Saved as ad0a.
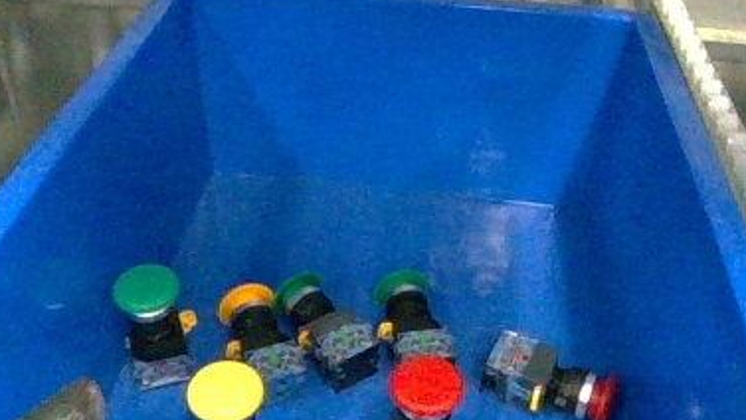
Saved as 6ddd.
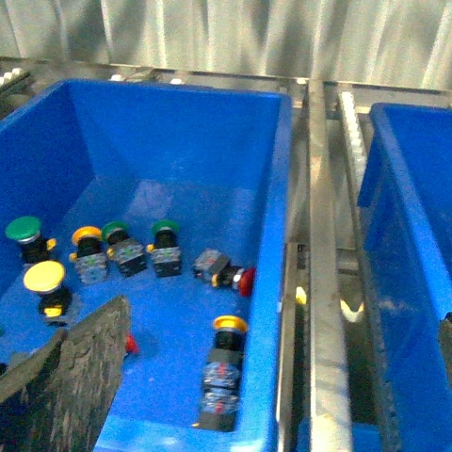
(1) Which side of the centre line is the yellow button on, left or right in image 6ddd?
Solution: left
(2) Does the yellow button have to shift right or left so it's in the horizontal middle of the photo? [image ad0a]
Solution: right
